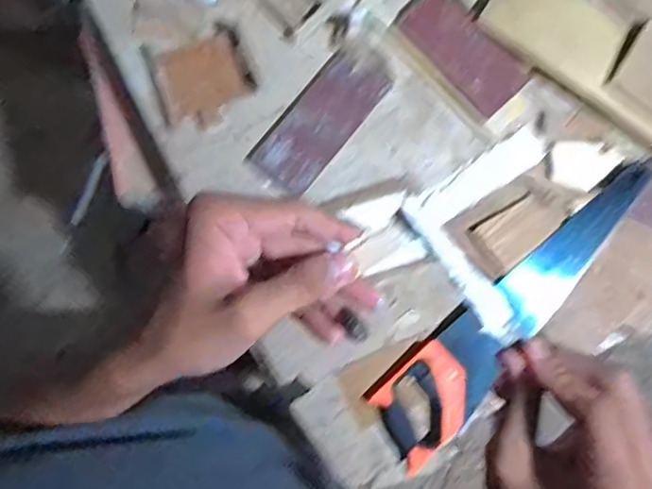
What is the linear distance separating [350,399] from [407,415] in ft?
0.268

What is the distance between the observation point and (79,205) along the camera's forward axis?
5.490ft

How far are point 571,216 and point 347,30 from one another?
1.361ft

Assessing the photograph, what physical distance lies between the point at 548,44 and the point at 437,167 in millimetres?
231

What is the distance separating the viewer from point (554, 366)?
31.5 cm

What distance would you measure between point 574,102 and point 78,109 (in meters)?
1.291

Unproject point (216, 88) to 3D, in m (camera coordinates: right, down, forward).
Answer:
(-0.161, -0.230, 0.938)

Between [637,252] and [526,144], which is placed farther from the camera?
[637,252]

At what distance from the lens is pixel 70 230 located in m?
1.668

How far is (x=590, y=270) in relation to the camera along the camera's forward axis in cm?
87.8

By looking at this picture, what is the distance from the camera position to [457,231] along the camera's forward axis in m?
0.902

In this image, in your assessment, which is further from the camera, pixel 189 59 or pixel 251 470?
pixel 189 59

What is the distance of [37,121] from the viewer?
1.718 meters

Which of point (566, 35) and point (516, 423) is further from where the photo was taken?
point (566, 35)

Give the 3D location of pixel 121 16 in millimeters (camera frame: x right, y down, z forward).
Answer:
(-305, -341, 950)

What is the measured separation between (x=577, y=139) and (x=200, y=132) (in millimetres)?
551

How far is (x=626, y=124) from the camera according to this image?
3.002 ft

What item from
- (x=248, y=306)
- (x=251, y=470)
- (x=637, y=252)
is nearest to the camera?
(x=248, y=306)

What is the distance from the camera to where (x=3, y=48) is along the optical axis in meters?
1.766

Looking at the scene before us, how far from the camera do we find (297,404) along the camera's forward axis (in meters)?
0.890

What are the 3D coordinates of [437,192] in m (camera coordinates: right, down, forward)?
(0.057, -0.027, 0.325)

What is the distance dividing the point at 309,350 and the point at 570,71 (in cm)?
54.5

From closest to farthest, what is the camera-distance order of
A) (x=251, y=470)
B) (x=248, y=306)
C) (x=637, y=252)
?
(x=248, y=306) < (x=251, y=470) < (x=637, y=252)
